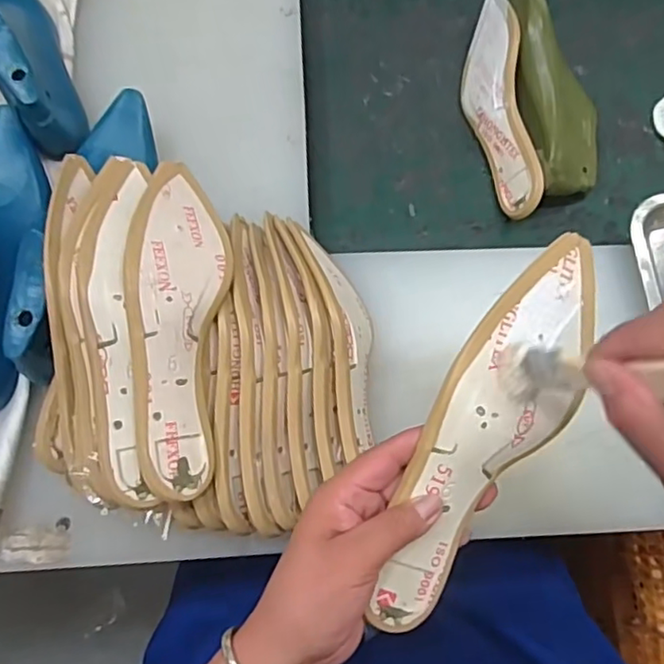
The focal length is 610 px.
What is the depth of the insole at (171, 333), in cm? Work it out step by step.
Edge pixels: (177, 164), (177, 502)
Physical size ≈ 23.3 cm
Size in pixels = 502 - 164 = 338 px
Depth = focal length * physical size / size in pixels = 610 * 23.3 / 338 = 42.1 cm
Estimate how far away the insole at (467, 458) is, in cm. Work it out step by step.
Edge pixels: (595, 292), (367, 611)
Physical size ≈ 22.1 cm
Size in pixels = sqrt((595 - 367)^2 + (611 - 292)^2) = 392 px
Depth = focal length * physical size / size in pixels = 610 * 22.1 / 392 = 34.4 cm
